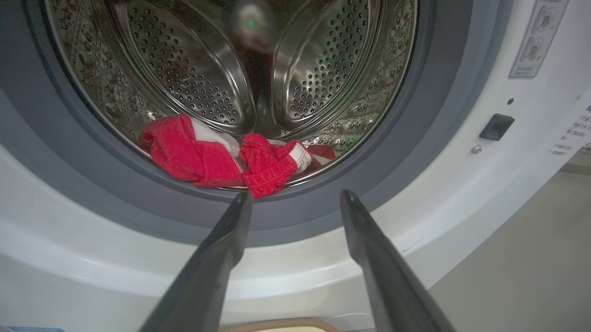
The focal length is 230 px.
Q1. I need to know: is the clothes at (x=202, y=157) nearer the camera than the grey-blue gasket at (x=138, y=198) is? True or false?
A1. false

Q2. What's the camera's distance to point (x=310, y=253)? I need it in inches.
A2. approximately 9.9 in

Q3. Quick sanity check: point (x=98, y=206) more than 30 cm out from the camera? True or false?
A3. false

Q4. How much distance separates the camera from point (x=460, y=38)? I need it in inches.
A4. approximately 5.0 in

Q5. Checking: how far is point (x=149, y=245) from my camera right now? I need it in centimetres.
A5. approximately 21.0 cm

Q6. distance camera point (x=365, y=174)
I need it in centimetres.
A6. approximately 21.0 cm

